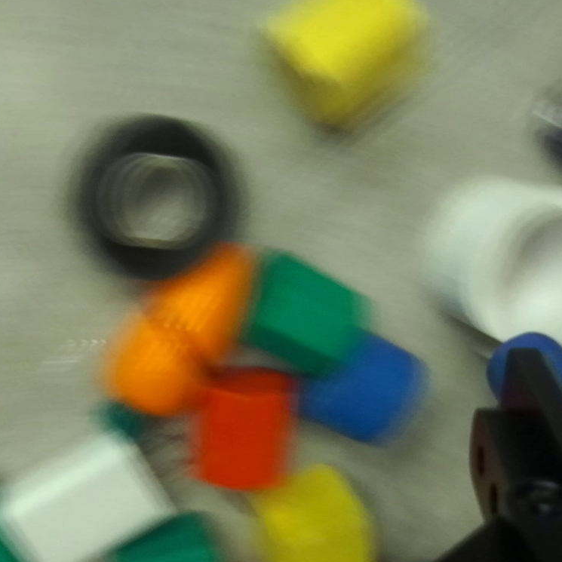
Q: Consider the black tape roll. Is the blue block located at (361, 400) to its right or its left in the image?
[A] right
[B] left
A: A
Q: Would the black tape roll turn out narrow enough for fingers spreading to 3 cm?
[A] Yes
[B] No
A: B
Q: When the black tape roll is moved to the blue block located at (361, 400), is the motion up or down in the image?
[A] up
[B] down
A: B
